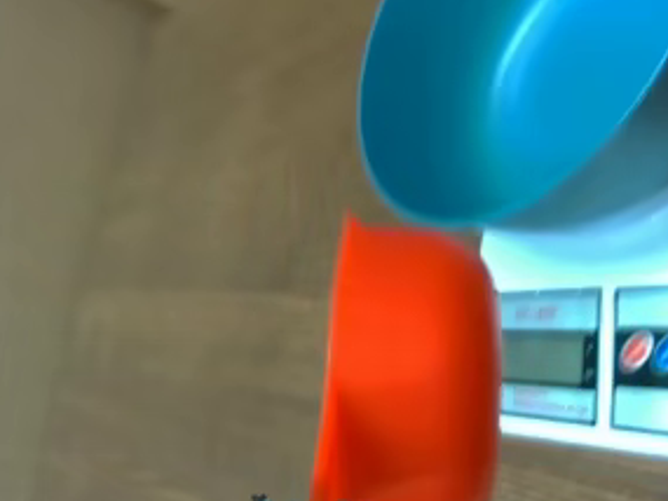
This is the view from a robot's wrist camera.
How distant is the surface at (x=287, y=275) from the surface at (x=582, y=162)? Reply in plain English.

That's roughly 35.4 centimetres.

Estimate how far from the lens the surface at (x=582, y=162) is. Reply in plain English.

The surface at (x=582, y=162) sits about 22.8 centimetres away.

What's the distance to the surface at (x=41, y=190) from the camera position? Reply in plain English.

Its depth is about 93.9 centimetres.

Report the depth value at the surface at (x=108, y=204). Reply in plain English.

Somewhere near 97.6 centimetres.

What is the depth value of the surface at (x=446, y=354)? Reply in plain English.

Roughly 11.9 centimetres from the viewpoint.

Tell me how far into the scene the surface at (x=420, y=167) sits, measured from the camera. Reply in plain English.

Maybe 33.0 centimetres.

Give the depth of the surface at (x=244, y=497) relative to the camera. Reply in plain English.

Around 52.1 centimetres.

At what distance from the camera does the surface at (x=287, y=275) appear? Reply in plain English.

56.2 centimetres, roughly.

